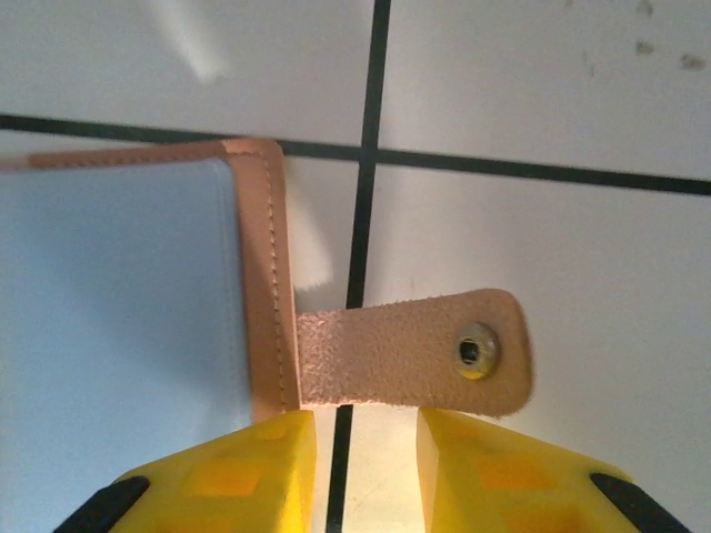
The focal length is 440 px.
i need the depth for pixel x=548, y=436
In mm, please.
104 millimetres
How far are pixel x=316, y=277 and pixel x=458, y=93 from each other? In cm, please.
5.5 centimetres
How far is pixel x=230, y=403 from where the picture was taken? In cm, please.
10.3 centimetres
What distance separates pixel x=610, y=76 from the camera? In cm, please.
10.4 centimetres
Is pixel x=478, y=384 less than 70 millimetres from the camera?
No
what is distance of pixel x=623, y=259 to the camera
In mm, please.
104 millimetres
